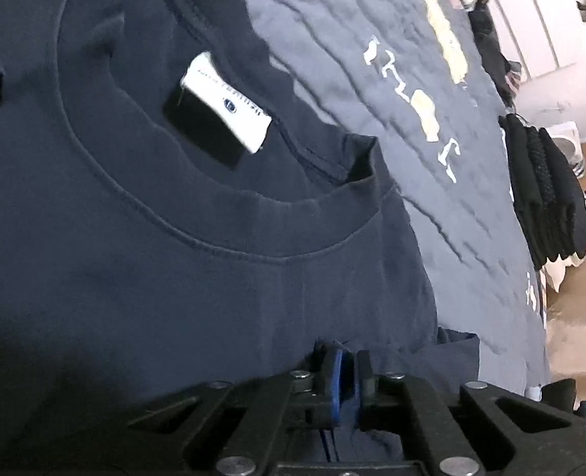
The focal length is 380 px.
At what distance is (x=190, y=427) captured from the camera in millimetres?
73

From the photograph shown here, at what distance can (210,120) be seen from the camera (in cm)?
13.3

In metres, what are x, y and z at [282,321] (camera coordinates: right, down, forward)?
(-0.004, 0.031, 0.141)

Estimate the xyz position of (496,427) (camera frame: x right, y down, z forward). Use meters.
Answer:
(0.042, 0.040, 0.065)

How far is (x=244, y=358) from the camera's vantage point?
0.12m

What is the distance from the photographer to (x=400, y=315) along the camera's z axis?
0.20 metres

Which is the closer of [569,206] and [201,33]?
[201,33]

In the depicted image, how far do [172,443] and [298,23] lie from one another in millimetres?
228

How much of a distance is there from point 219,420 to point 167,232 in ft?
0.19

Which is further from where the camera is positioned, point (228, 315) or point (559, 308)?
point (559, 308)

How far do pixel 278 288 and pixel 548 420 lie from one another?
103 millimetres

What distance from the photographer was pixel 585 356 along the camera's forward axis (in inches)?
45.22

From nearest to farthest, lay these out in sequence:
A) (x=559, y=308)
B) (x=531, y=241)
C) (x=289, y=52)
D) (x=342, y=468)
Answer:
(x=342, y=468) < (x=289, y=52) < (x=531, y=241) < (x=559, y=308)

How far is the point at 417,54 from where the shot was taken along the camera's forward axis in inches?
16.29

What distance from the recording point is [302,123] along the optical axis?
6.92 inches

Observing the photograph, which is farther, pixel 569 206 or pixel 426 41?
pixel 569 206

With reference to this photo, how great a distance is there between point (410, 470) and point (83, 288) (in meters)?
0.09

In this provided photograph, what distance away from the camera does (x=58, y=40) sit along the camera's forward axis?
0.09 m

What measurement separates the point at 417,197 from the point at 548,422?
9.84 inches

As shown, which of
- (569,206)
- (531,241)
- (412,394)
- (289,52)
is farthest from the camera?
(531,241)

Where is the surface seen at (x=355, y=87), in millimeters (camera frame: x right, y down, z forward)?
(41, -106, 251)

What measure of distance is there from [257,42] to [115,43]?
0.07 metres

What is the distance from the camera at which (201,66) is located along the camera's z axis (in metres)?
0.13
